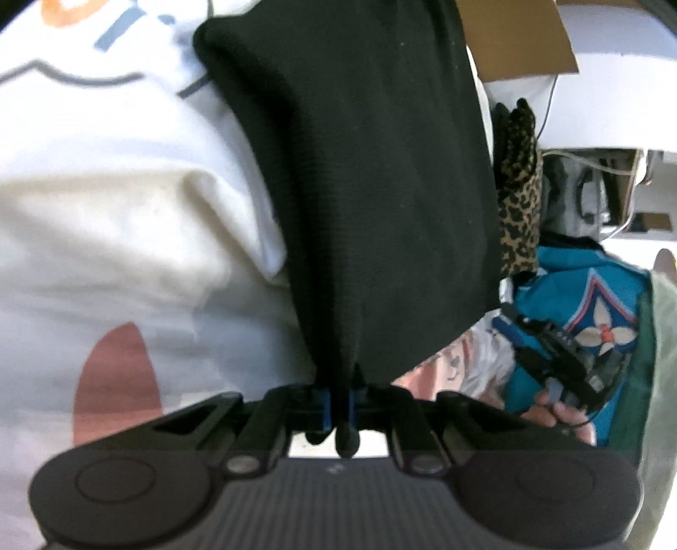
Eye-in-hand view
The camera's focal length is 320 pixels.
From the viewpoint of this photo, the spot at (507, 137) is 41.3 centimeters away.
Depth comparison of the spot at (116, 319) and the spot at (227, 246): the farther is the spot at (227, 246).
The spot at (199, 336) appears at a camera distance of 12.7 centimeters.
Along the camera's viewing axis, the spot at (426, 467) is 5.5 centimeters out.
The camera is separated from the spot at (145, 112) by 9.9 centimeters.
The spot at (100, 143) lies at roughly 8.6 centimeters from the camera.
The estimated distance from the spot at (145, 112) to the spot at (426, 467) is 15.9 centimeters.
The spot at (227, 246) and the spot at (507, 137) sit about 48.6 centimeters from each other.
